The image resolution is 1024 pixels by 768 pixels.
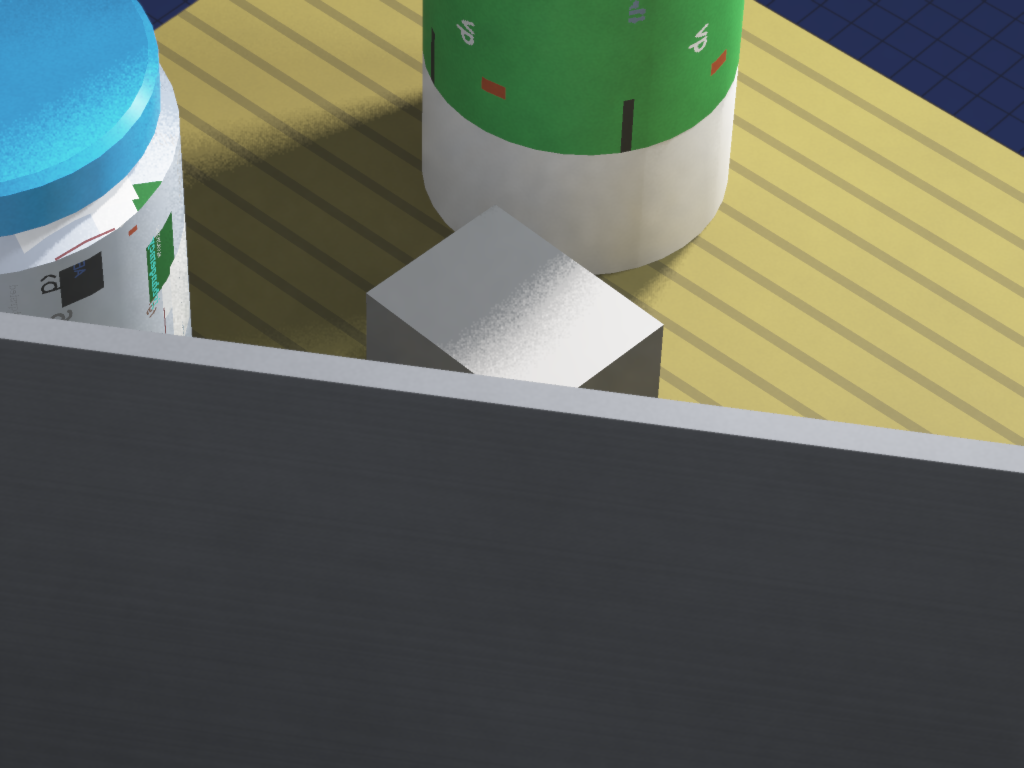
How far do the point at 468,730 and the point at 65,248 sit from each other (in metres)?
0.17

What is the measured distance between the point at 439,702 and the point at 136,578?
55 millimetres

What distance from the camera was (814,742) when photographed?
0.62 metres

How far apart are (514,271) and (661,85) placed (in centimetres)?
5.6

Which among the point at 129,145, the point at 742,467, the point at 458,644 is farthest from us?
the point at 129,145

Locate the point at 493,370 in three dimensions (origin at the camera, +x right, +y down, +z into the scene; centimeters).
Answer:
(-0.4, -0.3, 82.3)

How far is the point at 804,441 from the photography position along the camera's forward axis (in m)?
0.56

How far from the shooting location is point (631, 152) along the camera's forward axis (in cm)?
86.8

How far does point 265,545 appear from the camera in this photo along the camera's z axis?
60.1cm

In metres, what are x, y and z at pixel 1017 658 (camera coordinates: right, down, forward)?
(0.081, 0.044, 0.592)

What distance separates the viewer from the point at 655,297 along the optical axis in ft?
2.92

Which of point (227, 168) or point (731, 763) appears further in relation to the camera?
point (227, 168)

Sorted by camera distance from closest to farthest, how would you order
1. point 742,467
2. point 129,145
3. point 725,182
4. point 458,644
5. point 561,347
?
point 742,467 < point 458,644 < point 129,145 < point 561,347 < point 725,182

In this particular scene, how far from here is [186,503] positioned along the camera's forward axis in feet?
1.96

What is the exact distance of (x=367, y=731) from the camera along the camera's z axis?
0.63m

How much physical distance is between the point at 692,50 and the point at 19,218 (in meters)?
0.19

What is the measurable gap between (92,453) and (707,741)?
0.375 ft

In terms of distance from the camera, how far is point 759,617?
59.5cm

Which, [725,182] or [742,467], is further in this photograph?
[725,182]

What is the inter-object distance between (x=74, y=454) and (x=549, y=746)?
9.8 cm

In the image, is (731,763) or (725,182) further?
(725,182)

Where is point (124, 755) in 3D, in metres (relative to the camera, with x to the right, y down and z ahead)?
(-0.068, 0.065, 0.649)

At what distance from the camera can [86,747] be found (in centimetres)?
64.9
